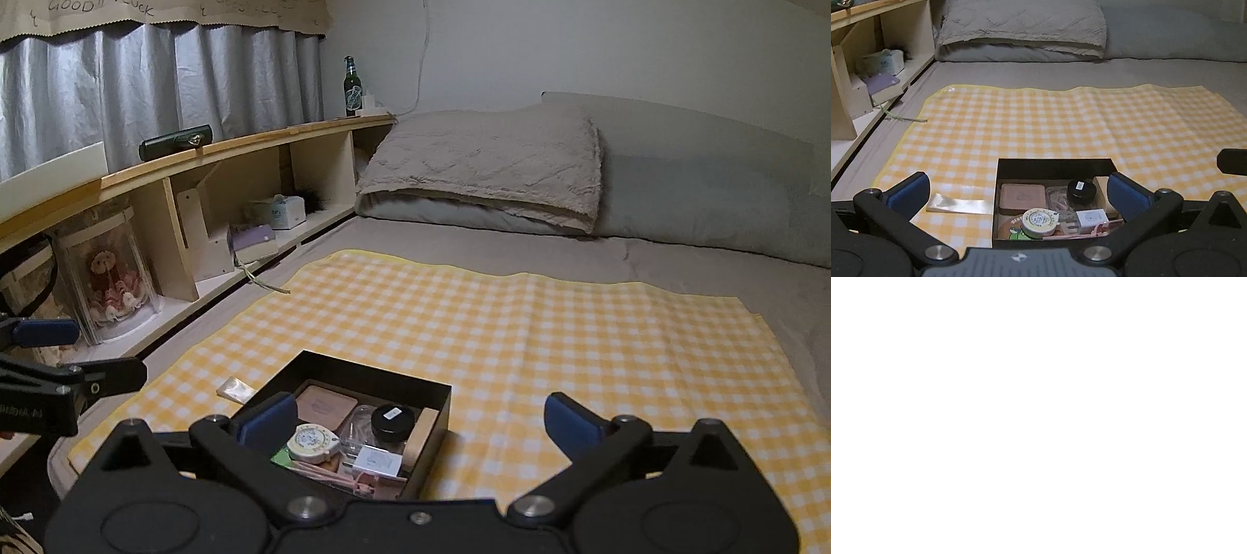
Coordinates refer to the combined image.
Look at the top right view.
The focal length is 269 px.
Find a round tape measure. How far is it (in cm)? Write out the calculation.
Pixel: (1039, 221)
Edges: (1021, 220), (1057, 226)
Apparent size = √((1057 - 1021)² + (226 - 220)²) = 36 px
Actual size ≈ 5.1 cm
Depth = focal length · actual size / apparent size = 269 · 5.1 / 36 = 38.1 cm
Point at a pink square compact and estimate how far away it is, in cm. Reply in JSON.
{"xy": [1022, 196], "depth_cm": 42.6}
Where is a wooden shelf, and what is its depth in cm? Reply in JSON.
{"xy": [839, 18], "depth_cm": 45.0}
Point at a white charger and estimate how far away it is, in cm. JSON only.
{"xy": [1091, 220], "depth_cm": 36.8}
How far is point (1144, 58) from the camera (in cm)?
115.0
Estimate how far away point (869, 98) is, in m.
0.665
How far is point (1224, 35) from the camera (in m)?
1.115
